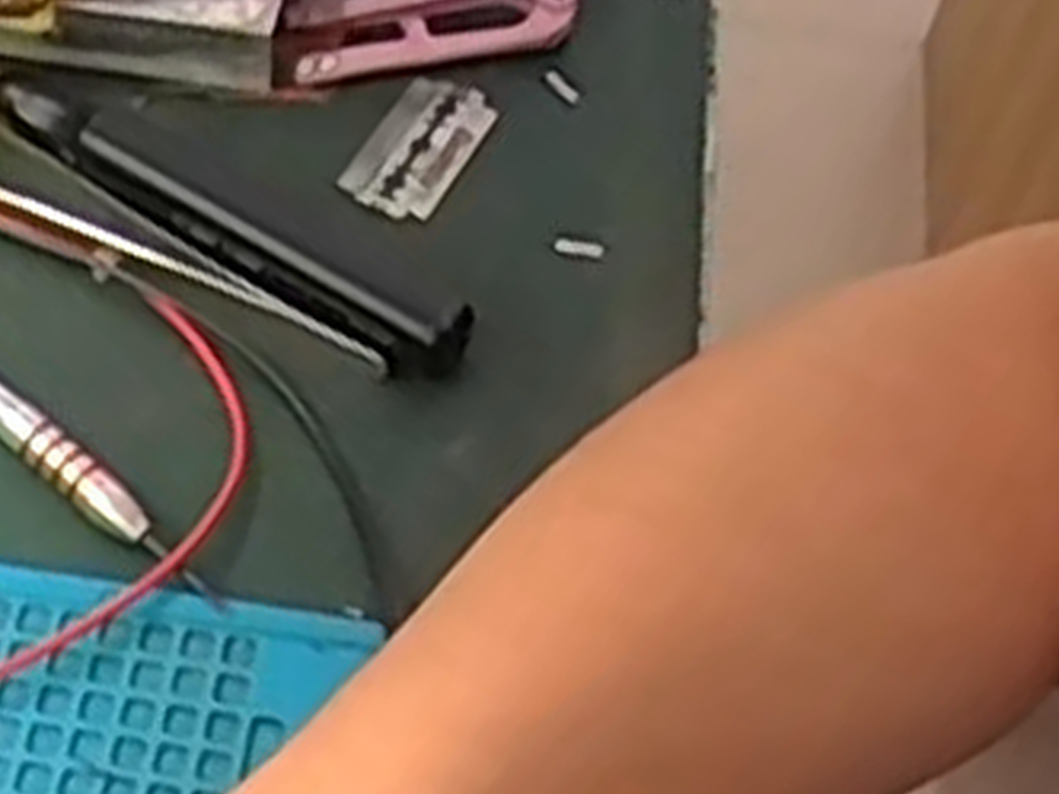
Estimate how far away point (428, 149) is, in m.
0.446
